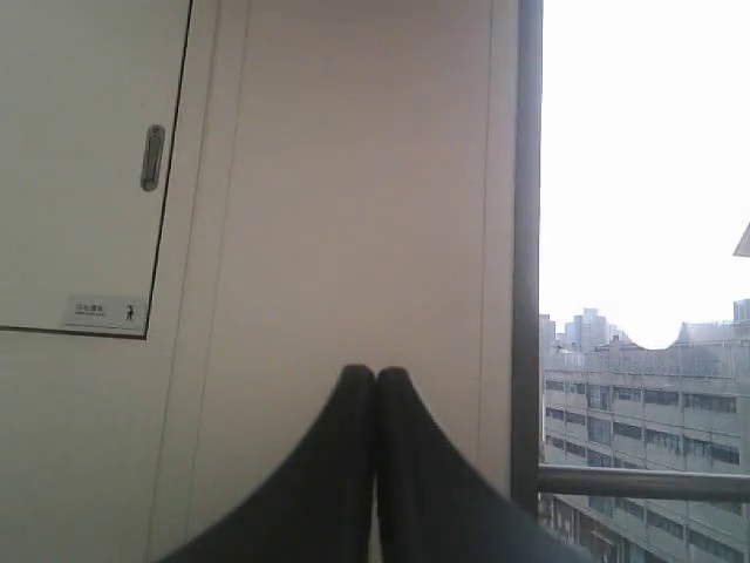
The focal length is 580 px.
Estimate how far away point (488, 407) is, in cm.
110.8
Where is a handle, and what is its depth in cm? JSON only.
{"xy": [152, 157], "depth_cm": 110.9}
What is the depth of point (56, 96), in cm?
110.9
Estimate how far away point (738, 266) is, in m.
1.278
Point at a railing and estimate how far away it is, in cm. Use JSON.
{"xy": [645, 481], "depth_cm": 118.6}
